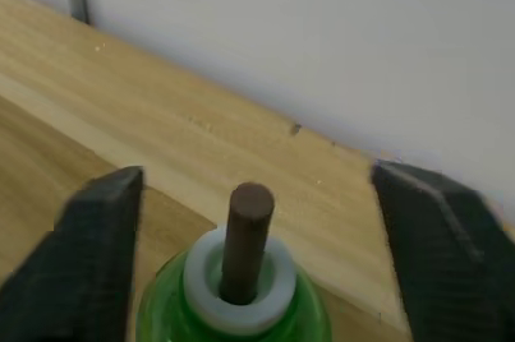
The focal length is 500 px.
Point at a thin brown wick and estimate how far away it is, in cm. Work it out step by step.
Position in the image: (249, 239)
Endpoints: (239, 304), (254, 183)
Span in the image = sqrt((254 - 239)^2 + (304 - 183)^2) = 122 px
True span: about 2.3 cm
Depth = focal length * true span / span in the image = 500 * 2.3 / 122 = 9.4 cm
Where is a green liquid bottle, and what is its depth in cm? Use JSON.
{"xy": [230, 338], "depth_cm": 9.2}
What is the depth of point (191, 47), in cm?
22.0
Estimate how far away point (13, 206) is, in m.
0.17
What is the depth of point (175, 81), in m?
0.22
